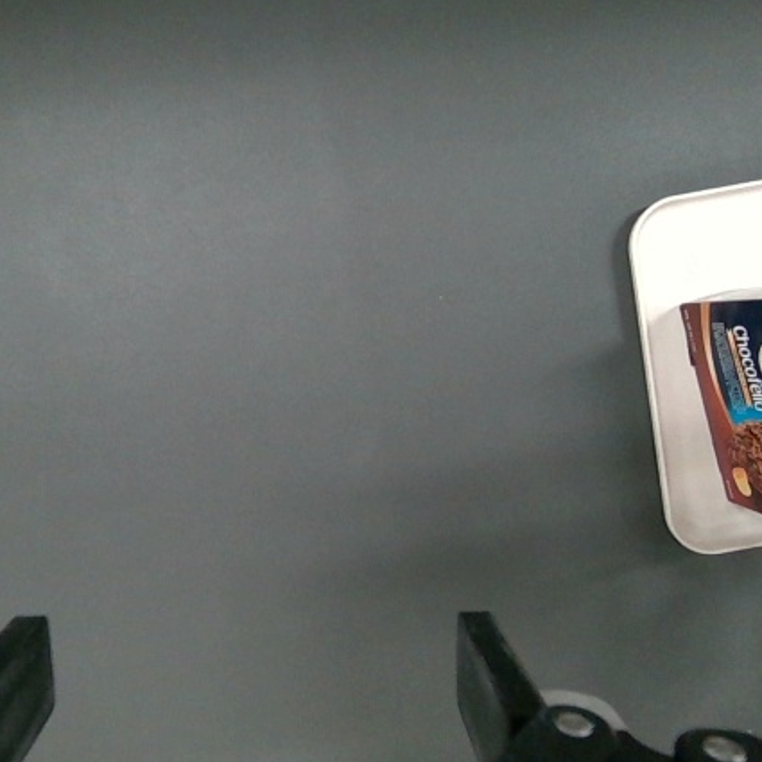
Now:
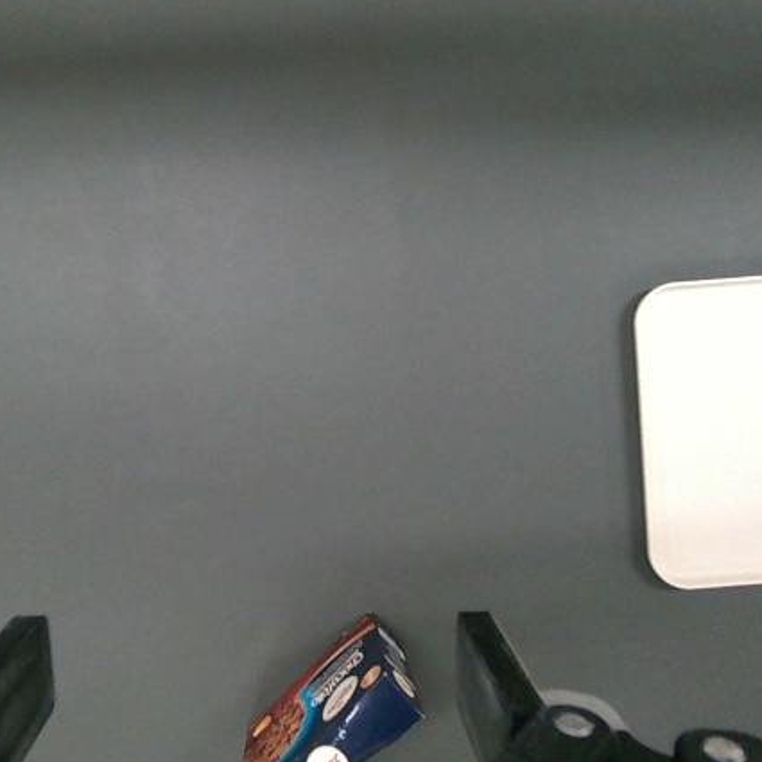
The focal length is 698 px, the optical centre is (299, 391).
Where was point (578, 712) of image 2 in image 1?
on the gripper
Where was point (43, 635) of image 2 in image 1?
on the gripper
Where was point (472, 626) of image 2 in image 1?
on the gripper
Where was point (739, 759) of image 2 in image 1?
on the gripper
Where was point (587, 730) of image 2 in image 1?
on the gripper
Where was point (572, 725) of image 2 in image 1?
on the gripper
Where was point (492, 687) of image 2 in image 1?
on the gripper
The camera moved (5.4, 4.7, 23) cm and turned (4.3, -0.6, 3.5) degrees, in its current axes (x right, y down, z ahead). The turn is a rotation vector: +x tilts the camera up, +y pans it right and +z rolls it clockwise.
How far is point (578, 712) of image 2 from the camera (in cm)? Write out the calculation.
Match in image 1: it moves with the camera, so can't triangulate
Depth by eye ≈ 10.5 cm
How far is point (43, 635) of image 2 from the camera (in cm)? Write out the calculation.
Match in image 1: it moves with the camera, so can't triangulate
Depth by eye ≈ 14.6 cm
